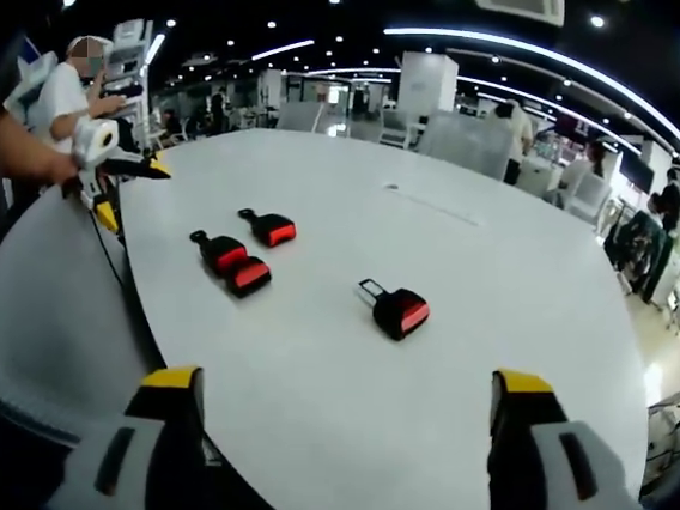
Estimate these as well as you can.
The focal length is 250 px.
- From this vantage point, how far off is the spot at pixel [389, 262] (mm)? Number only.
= 370
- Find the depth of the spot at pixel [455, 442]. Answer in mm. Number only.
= 156
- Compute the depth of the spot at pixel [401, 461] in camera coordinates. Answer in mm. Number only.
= 146
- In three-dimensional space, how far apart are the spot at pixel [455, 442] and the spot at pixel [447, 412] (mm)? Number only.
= 32
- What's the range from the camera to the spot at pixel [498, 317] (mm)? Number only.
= 282
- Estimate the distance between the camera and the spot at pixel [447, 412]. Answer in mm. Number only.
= 182
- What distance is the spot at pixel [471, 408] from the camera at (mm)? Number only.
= 182
